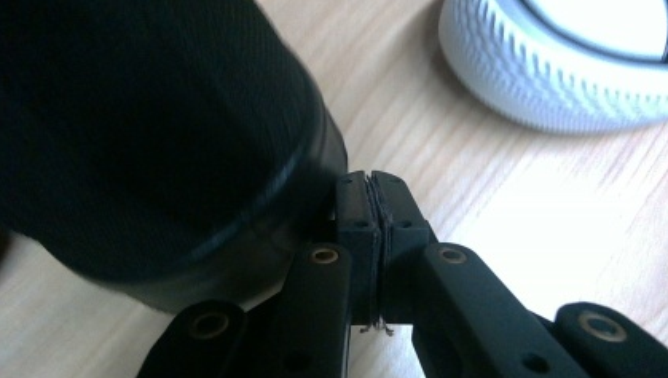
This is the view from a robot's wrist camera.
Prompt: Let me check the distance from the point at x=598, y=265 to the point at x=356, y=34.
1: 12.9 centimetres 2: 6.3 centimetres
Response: 1

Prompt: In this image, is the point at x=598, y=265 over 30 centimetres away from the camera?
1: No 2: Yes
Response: 1

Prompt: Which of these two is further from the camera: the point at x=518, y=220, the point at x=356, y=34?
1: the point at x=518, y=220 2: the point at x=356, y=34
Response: 2

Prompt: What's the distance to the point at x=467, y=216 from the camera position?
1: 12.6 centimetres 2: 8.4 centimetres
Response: 1

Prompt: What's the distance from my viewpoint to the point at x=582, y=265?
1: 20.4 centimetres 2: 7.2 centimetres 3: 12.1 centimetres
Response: 3

